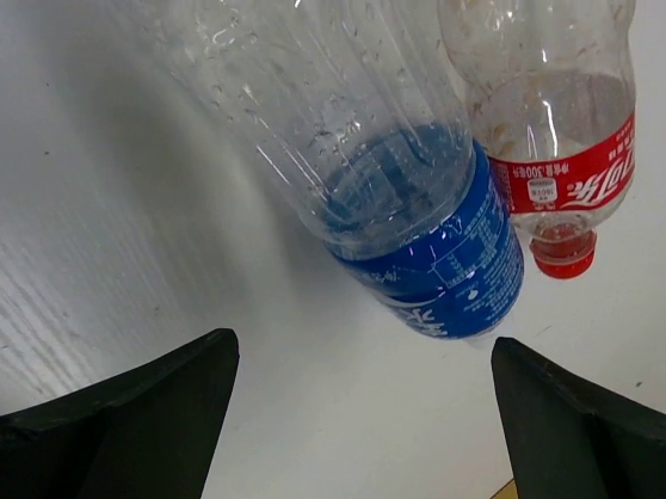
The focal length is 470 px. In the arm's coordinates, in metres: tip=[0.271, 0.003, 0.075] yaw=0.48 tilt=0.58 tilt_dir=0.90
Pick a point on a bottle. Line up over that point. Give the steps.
Bottle: pixel (341, 104)
Spot straight below the gripper: (283, 244)
Error right in the picture ≈ 0.030 m
Error up in the picture ≈ 0.053 m
Picture right, in the arm's axes = (cos(yaw), sin(yaw)) = (cos(0.48), sin(0.48)) = (0.887, 0.462)
Picture up, in the arm's axes = (-sin(yaw), cos(yaw)) = (-0.462, 0.887)
Move = error right * picture right + error up * picture up = 0.030 * (0.887, 0.462) + 0.053 * (-0.462, 0.887) = (0.002, 0.061) m
Goal = tip + move = (0.271, 0.003) + (0.002, 0.061) = (0.273, 0.064) m
Length of the move = sqrt(0.002^2 + 0.061^2) = 0.061 m
Already lined up (within 0.02 m)? 0.061 >= 0.02, so no
